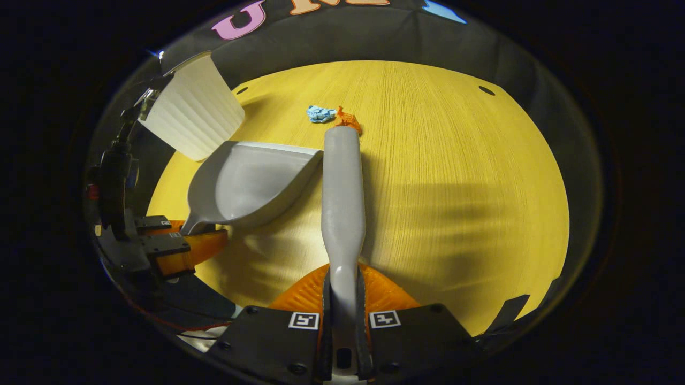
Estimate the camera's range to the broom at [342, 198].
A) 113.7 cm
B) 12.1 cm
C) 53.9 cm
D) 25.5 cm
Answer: B)
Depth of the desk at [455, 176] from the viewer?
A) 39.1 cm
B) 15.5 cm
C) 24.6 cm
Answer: B)
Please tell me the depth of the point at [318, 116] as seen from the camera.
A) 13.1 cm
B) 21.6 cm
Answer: B)
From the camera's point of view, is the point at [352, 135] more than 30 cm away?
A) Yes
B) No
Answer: B)
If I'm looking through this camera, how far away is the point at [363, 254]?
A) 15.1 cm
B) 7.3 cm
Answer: A)
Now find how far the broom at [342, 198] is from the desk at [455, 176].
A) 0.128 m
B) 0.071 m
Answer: A)
